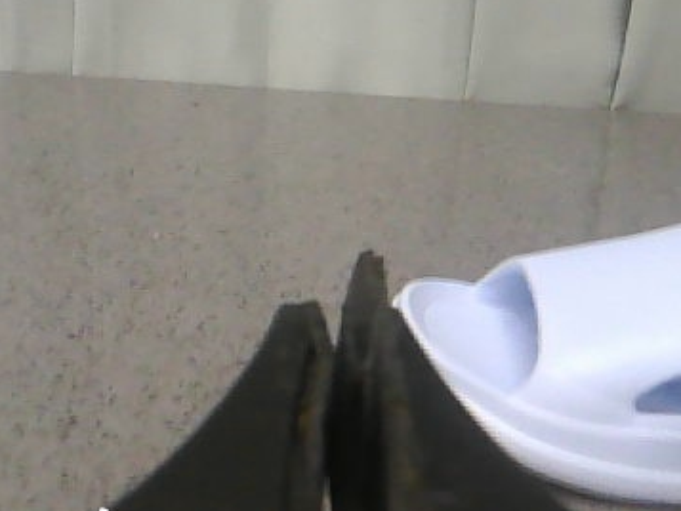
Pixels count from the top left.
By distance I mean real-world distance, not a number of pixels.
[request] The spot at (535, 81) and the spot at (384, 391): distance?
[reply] I'd say 0.68 metres.
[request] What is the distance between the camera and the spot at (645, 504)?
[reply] It's about 0.30 metres away.
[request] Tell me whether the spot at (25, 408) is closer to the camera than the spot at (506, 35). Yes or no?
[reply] Yes
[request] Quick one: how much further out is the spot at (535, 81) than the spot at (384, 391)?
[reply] About 0.64 metres further away.
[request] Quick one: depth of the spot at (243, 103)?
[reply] Somewhere near 0.71 metres.
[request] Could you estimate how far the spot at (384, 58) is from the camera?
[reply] Maybe 0.74 metres.
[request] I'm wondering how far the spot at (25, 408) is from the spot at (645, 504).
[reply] 0.20 metres
